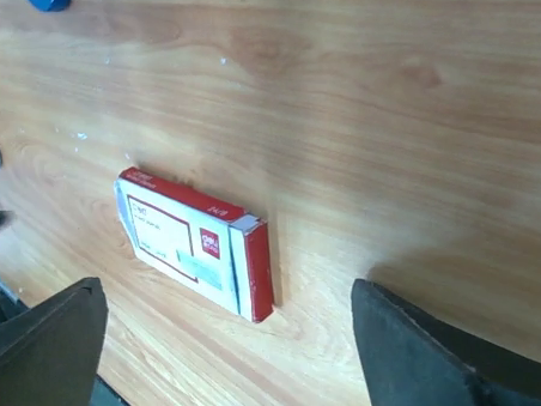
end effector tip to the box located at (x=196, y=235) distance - 3.8 centimeters
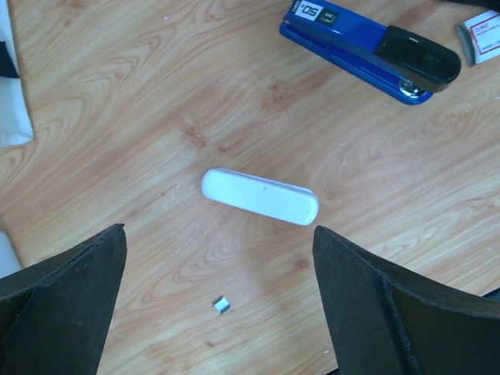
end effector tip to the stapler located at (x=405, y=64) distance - 21.4 centimeters
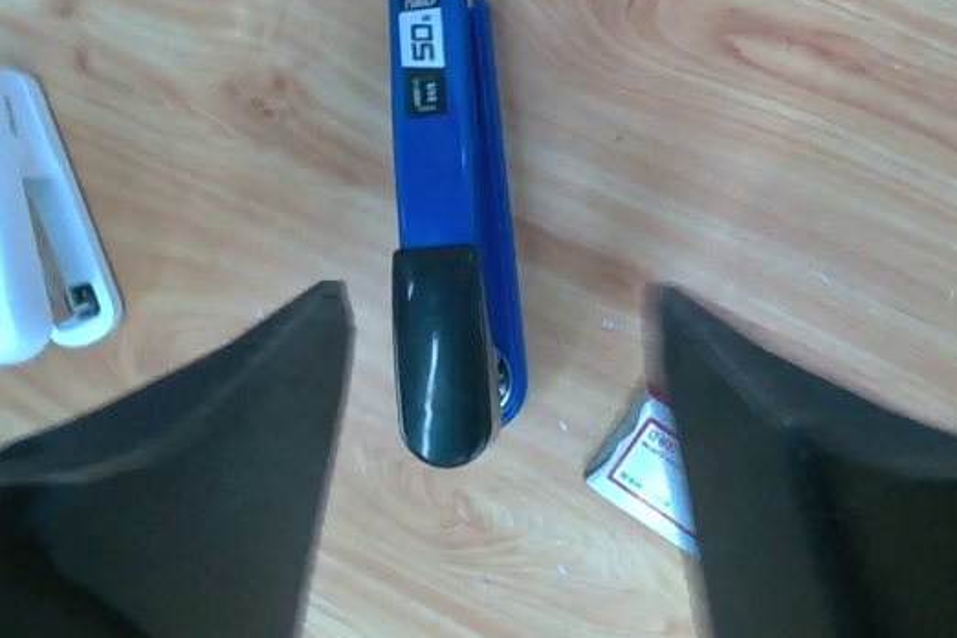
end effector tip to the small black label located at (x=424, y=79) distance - 10.7 centimeters
